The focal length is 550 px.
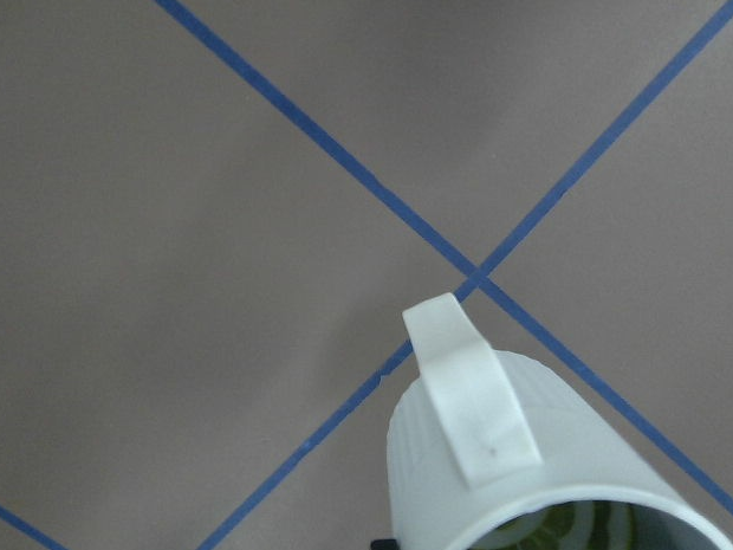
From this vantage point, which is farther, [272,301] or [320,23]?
[272,301]

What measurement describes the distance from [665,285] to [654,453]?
137 millimetres

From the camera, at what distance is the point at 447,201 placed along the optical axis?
379 millimetres

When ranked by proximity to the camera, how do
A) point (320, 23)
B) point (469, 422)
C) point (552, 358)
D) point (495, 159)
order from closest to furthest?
1. point (469, 422)
2. point (320, 23)
3. point (495, 159)
4. point (552, 358)

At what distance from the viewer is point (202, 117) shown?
0.363 meters

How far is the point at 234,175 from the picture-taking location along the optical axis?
0.372 m

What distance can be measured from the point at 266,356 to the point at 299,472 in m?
0.100

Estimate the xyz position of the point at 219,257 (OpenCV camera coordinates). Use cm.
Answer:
(-10.3, -1.2, 38.6)

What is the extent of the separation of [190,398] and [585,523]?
30.0cm

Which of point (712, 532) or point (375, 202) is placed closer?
point (712, 532)

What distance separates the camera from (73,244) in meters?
0.382

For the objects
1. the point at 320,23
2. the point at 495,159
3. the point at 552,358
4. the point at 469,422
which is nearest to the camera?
the point at 469,422

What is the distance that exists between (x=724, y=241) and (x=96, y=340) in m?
0.456

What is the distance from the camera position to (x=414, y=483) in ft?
0.536

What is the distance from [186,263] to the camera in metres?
0.387

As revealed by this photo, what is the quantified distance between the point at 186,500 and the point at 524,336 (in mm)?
293

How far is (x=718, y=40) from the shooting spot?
0.356 metres

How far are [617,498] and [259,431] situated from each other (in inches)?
12.36

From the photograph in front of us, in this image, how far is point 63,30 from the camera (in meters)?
0.348

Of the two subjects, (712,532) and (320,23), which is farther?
(320,23)

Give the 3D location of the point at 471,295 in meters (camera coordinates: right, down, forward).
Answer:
(0.075, 0.014, 0.396)

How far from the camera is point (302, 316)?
39.8 centimetres

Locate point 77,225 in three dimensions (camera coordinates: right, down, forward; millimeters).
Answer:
(-199, -34, 379)
